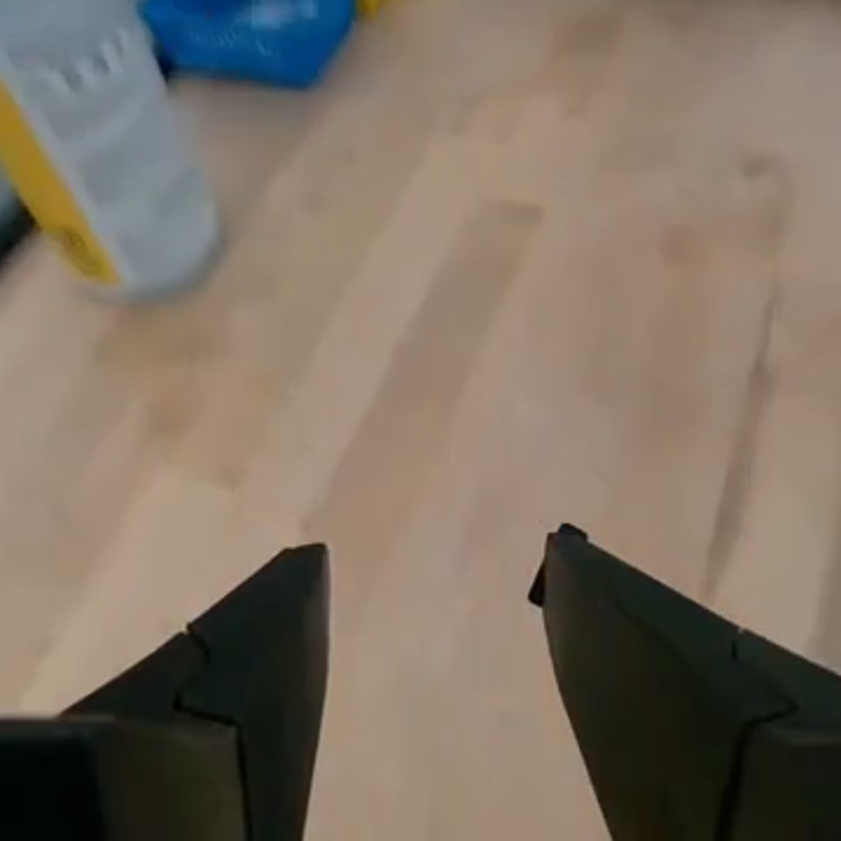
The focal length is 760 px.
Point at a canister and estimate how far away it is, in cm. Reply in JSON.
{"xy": [110, 141], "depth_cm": 40.9}
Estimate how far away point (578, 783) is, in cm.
29.9
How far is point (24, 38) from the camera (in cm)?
35.2
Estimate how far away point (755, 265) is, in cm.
44.0
